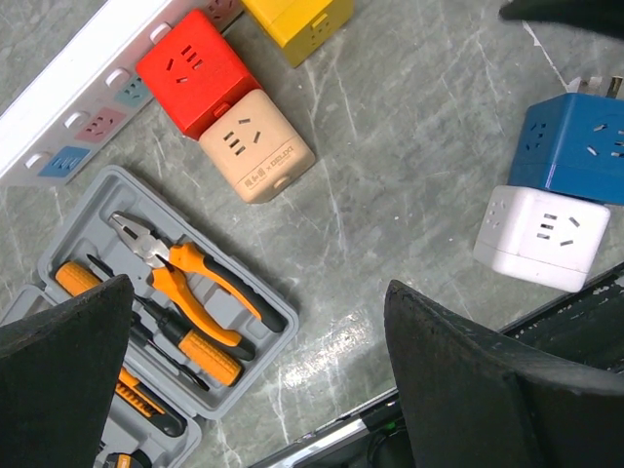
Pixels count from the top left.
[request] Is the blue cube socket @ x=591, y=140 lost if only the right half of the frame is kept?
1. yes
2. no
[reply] 2. no
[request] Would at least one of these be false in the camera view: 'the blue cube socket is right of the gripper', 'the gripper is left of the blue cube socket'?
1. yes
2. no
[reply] 2. no
